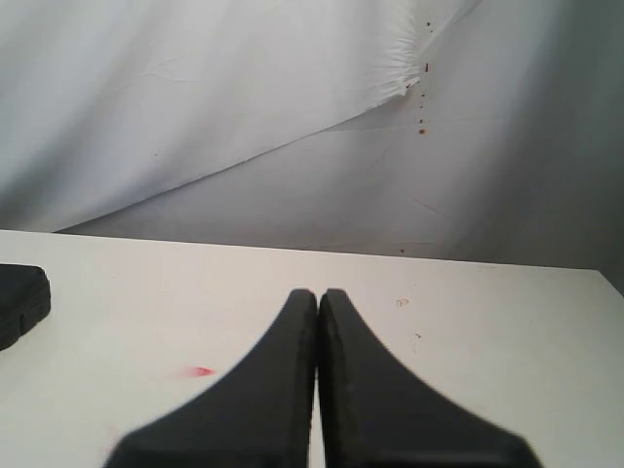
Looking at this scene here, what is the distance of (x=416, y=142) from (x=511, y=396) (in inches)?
21.17

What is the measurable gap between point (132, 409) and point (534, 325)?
0.430 metres

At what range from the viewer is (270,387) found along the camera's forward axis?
72mm

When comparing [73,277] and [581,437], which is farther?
[73,277]

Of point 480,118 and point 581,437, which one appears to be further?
point 480,118

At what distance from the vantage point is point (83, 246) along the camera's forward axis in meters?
0.712

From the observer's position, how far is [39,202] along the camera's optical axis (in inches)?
39.48

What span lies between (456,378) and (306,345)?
41.8 cm

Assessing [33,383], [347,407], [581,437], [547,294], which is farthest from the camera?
[547,294]

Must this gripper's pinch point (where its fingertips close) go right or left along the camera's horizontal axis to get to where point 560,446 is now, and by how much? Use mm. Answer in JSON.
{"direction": "right", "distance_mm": 199}

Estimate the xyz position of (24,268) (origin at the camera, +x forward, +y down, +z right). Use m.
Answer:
(0.526, 0.058, -0.310)

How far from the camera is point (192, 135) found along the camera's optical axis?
3.044 feet

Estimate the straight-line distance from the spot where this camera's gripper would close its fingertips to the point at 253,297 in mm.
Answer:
476

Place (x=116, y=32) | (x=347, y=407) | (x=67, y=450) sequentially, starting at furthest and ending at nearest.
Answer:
(x=116, y=32) → (x=67, y=450) → (x=347, y=407)

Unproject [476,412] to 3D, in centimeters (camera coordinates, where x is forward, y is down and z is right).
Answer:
(42.0, 17.2, 14.3)

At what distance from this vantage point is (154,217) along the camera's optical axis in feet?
3.295

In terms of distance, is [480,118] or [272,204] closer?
[480,118]

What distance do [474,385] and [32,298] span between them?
1.415 ft

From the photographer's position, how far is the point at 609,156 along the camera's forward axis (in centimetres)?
86.0

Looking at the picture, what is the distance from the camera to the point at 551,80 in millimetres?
823

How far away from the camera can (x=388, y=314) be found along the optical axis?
55.9cm

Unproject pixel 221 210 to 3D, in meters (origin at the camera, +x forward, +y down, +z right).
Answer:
(0.981, -0.010, -0.182)

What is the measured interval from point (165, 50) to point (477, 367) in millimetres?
735

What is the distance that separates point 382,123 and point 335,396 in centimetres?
84.3

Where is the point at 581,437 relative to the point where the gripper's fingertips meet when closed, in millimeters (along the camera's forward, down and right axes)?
(279, 150, 222)

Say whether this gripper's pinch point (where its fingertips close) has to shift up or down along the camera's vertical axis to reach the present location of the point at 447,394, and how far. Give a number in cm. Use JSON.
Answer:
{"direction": "down", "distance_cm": 12.9}

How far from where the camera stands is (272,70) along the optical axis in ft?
2.845
